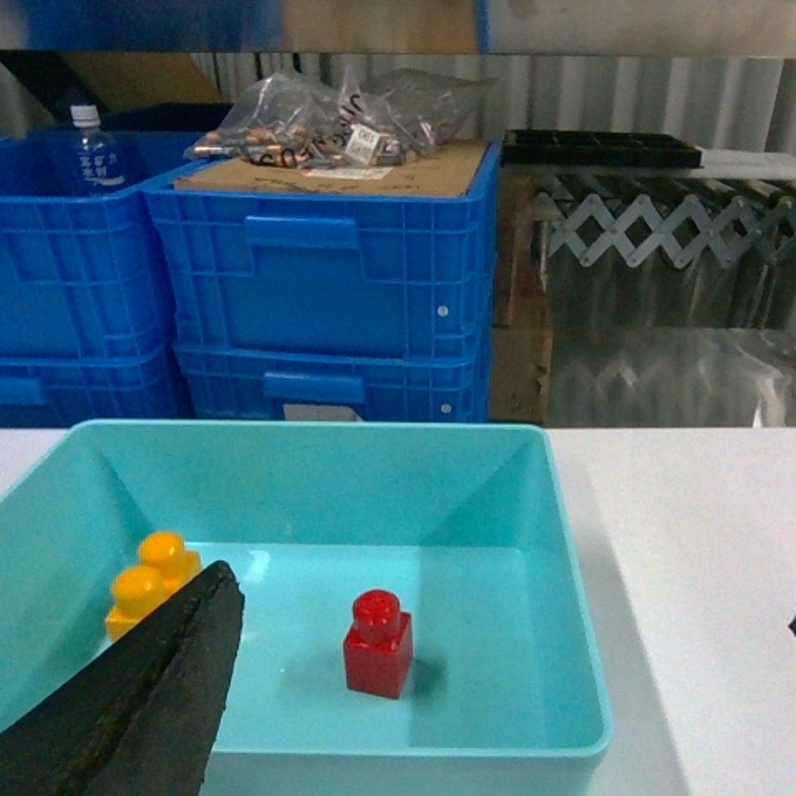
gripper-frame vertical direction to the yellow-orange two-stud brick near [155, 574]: down
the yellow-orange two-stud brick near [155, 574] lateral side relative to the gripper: left
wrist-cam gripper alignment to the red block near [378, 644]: left 4.9 centimetres, down 21.4 centimetres
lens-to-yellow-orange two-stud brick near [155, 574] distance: 37.5 centimetres
